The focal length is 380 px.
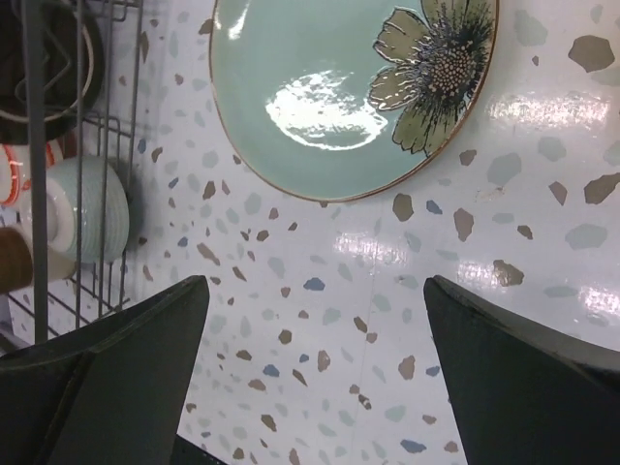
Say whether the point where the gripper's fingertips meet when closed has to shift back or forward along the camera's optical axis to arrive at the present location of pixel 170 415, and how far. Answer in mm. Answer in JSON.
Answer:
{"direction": "back", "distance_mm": 36}

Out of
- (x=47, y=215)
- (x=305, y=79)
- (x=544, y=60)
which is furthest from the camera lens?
(x=47, y=215)

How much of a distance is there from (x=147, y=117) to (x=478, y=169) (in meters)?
0.302

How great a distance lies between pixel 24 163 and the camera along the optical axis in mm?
381

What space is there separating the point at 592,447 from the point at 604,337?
198mm

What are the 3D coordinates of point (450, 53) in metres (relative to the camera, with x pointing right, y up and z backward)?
(0.076, 0.106, -0.216)

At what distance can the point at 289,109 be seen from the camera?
28.2cm

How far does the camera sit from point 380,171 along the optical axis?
0.245 meters

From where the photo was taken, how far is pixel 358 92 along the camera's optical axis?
257mm

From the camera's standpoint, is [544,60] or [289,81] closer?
[544,60]

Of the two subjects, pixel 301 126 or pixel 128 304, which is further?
pixel 128 304

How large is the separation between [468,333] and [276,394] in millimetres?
284

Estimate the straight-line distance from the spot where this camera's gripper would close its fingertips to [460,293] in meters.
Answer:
0.055

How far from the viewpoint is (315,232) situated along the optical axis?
298 mm

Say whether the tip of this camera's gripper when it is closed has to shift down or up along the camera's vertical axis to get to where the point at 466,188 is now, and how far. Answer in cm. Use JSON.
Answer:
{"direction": "up", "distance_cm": 4.9}

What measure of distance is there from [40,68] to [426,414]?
36.0 centimetres

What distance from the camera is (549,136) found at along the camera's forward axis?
211 millimetres

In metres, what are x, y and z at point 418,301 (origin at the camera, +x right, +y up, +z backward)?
(0.071, -0.045, -0.268)

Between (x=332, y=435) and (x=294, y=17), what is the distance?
0.336 m

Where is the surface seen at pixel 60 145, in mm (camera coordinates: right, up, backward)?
(-277, 100, -405)

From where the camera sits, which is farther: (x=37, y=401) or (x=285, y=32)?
(x=285, y=32)

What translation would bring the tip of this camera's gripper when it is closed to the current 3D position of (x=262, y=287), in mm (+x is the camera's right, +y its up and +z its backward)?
(-47, -25, -186)

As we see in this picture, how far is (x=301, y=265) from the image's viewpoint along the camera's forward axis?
12.21 inches

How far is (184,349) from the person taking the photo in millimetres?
124

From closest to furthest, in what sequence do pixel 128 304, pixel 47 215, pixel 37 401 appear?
1. pixel 37 401
2. pixel 47 215
3. pixel 128 304

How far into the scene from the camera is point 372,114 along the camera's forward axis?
25.3cm

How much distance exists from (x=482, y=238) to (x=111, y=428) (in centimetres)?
22.1
